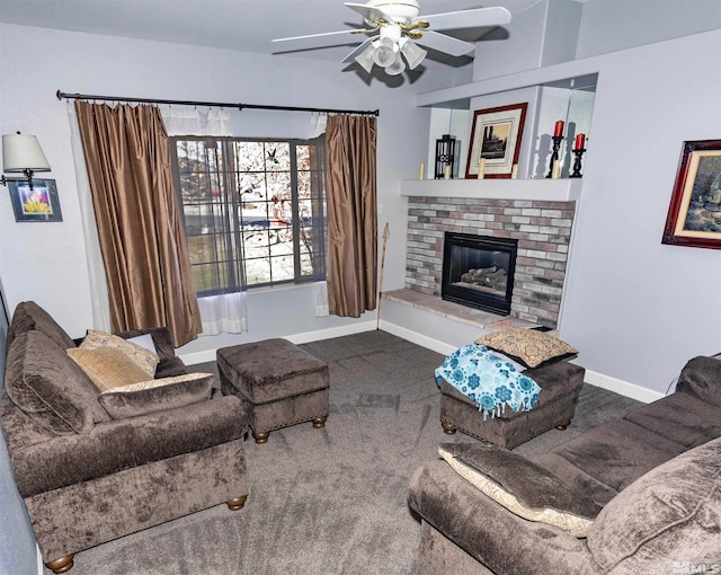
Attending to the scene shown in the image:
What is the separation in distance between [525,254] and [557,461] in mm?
2309

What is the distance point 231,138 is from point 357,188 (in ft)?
4.20

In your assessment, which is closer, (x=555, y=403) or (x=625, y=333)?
(x=555, y=403)

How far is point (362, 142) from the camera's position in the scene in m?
4.48

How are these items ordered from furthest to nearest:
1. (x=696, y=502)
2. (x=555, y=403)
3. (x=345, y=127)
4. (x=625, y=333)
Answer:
1. (x=345, y=127)
2. (x=625, y=333)
3. (x=555, y=403)
4. (x=696, y=502)

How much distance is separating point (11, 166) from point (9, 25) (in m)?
1.03

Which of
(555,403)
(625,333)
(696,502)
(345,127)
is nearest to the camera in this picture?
(696,502)

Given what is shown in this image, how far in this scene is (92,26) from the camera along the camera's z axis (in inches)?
124

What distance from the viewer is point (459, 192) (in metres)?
4.36

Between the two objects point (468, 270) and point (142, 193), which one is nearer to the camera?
point (142, 193)

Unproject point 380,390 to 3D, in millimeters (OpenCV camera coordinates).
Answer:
(159, 832, 3684)

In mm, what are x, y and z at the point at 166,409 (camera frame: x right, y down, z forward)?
(-900, 566, 2115)

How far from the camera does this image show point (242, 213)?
13.5ft

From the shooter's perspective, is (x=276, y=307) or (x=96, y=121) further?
(x=276, y=307)

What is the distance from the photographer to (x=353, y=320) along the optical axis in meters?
5.07

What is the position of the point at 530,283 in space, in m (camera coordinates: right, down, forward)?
(1.48, -0.03, 3.97)

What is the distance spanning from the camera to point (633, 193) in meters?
3.28

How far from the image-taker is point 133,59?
11.4 feet

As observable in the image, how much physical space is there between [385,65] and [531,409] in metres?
2.07

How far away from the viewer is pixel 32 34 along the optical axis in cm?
312

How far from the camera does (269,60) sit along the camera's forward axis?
402cm

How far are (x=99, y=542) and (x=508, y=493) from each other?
1.80 meters

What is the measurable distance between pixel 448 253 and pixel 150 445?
3.43 meters
